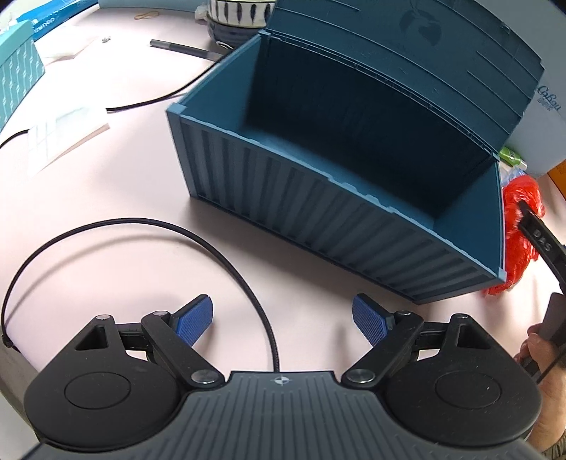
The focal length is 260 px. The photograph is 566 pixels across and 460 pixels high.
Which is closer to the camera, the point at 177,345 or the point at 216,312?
the point at 177,345

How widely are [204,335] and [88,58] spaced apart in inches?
15.22

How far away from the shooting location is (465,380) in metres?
0.049

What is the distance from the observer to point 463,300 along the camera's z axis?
18.8cm

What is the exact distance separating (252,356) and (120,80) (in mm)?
302

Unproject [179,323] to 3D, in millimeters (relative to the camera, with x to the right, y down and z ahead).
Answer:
(-43, 36, 101)

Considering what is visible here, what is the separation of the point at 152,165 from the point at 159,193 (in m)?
0.028

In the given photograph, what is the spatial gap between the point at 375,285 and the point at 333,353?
57 millimetres

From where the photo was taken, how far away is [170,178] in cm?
18.4

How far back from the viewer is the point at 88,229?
6.20 inches

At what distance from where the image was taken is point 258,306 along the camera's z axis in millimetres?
161

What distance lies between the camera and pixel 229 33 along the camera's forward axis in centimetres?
21.5

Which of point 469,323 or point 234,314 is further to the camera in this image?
point 234,314

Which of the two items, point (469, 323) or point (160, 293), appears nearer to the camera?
point (469, 323)

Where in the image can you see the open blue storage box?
(353, 198)

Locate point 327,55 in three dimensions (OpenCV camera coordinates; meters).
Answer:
(0.031, -0.121, 0.144)

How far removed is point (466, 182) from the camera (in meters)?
0.177

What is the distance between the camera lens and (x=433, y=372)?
5.6 cm
